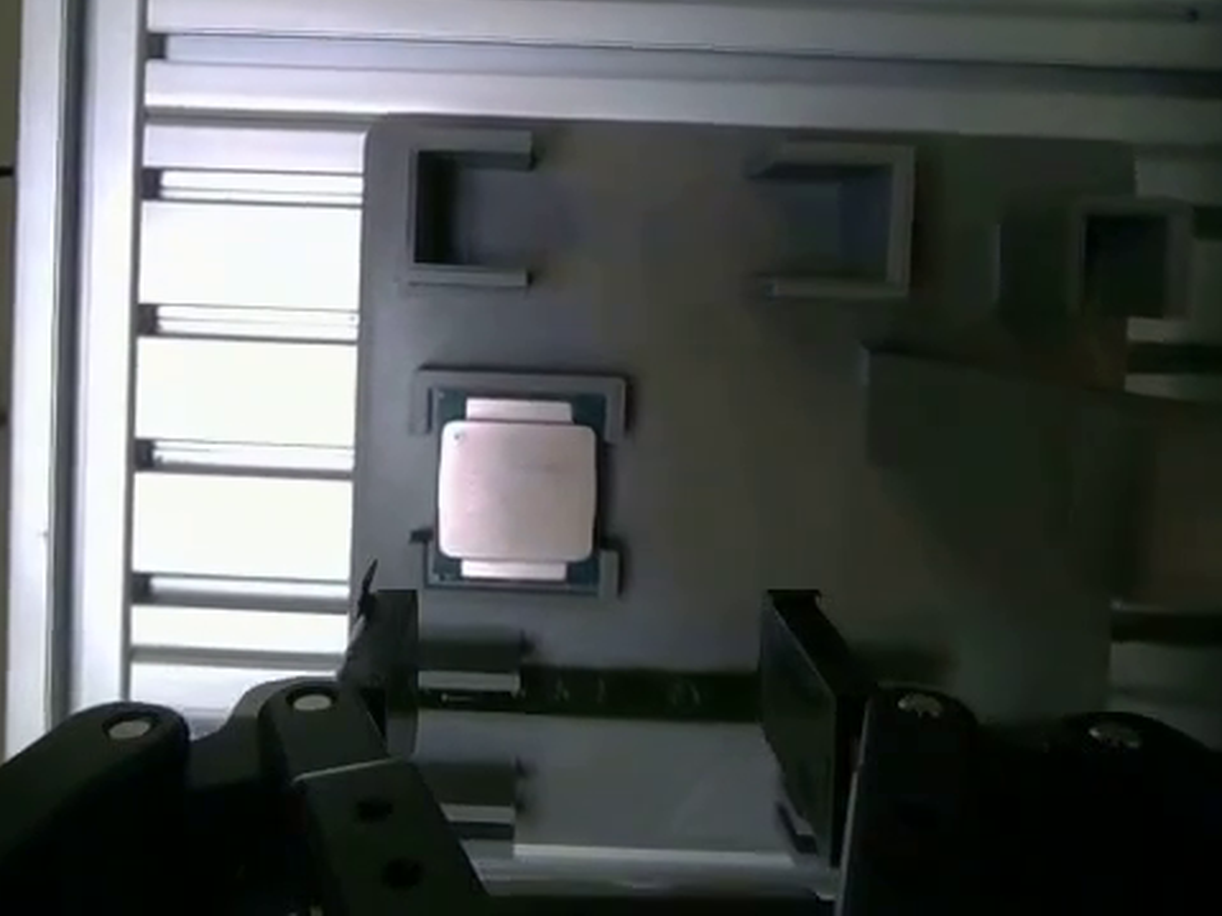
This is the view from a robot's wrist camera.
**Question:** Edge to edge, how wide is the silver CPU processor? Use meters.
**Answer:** To fit around the silver CPU processor, the fingers should spread 0.041 metres.

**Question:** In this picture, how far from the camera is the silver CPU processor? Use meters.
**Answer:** In camera coordinates, the silver CPU processor has a depth of 0.271 metres.

